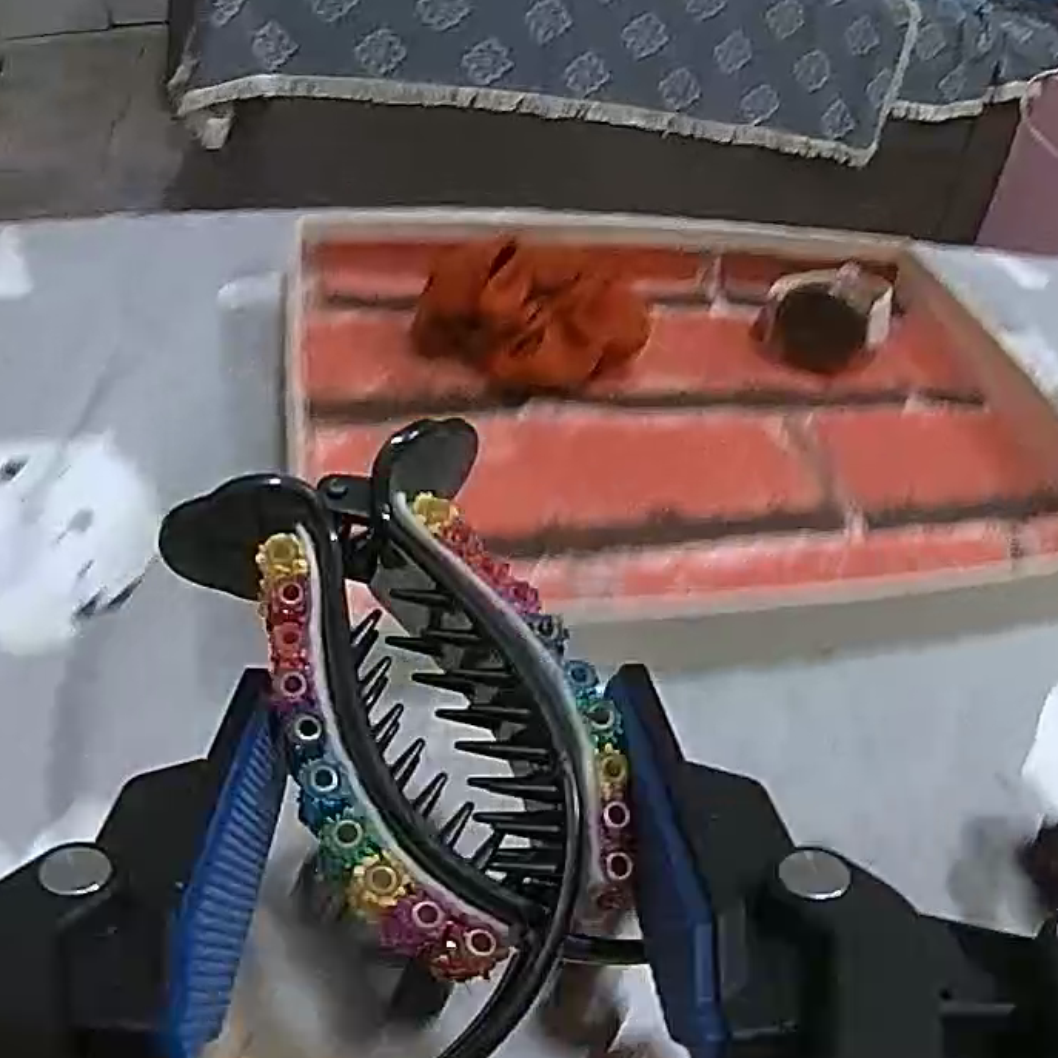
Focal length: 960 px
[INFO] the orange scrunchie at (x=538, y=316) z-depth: 38.9 centimetres
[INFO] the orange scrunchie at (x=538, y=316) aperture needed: 9.4 centimetres
